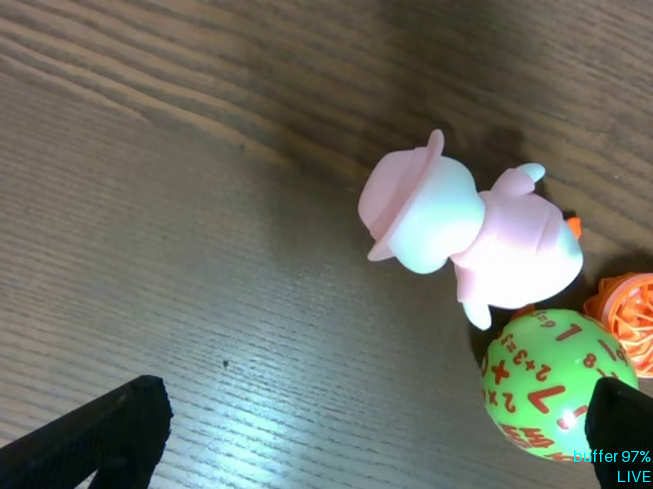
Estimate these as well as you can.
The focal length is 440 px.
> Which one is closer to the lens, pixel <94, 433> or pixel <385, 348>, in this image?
pixel <94, 433>
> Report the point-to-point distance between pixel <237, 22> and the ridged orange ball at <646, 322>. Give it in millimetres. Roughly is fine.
251
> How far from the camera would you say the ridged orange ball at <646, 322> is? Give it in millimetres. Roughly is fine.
199
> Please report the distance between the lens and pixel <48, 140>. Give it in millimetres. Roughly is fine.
226
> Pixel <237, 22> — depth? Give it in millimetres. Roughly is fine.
225
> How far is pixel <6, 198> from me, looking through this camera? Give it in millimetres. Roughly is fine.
226
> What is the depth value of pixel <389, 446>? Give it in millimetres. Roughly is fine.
227
